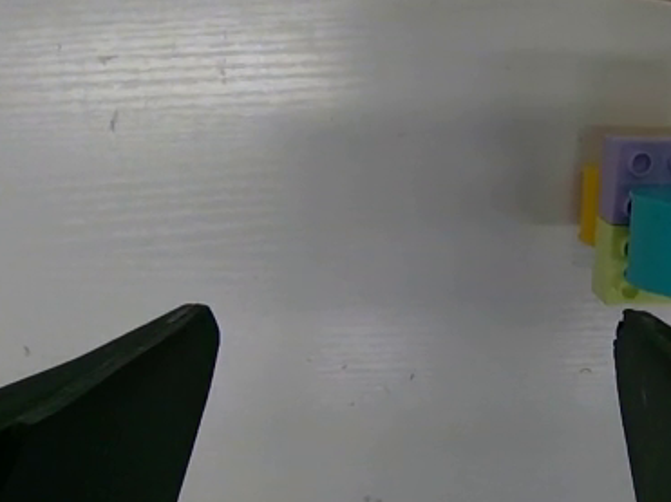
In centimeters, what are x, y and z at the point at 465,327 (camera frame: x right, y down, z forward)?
(6.0, 3.5, 32.4)

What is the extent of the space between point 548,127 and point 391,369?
13.1 centimetres

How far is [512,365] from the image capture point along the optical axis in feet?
1.077

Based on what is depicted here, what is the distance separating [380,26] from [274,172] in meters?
0.076

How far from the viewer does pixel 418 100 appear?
299 mm

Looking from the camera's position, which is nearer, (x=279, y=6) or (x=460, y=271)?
(x=279, y=6)

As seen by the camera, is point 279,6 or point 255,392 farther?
point 255,392

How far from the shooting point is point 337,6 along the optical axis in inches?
11.44

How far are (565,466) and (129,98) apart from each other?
0.864 feet

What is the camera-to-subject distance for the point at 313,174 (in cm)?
30.9

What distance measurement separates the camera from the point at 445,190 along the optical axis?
1.010ft

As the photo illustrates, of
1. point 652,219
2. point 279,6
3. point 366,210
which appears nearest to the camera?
point 652,219

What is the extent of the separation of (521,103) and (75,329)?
0.220m

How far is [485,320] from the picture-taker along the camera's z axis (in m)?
0.323

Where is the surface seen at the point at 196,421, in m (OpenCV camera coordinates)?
(-0.026, 0.033, 0.141)

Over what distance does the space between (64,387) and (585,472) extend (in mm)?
301

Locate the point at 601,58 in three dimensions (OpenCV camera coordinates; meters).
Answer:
(0.113, -0.082, 0.290)

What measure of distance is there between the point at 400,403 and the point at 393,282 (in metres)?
0.060

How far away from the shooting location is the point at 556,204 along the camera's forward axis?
30.7 cm

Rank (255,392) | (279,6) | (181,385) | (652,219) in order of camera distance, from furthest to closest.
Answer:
(255,392) → (279,6) → (652,219) → (181,385)

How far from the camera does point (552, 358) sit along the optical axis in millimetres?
327

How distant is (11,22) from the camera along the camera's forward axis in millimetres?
299
